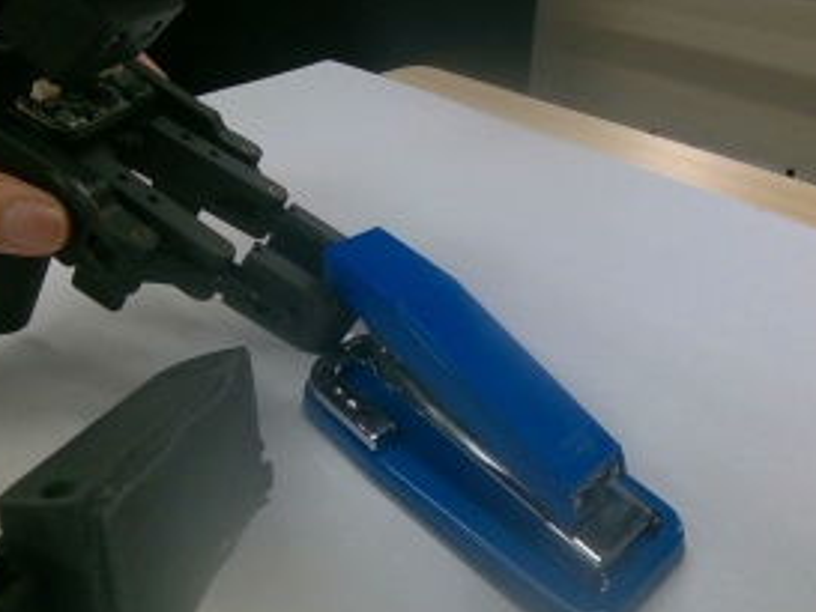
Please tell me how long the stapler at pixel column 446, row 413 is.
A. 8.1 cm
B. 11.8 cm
B
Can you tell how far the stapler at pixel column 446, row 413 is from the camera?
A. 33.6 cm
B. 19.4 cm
B
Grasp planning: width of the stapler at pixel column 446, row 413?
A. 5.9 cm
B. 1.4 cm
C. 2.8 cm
A
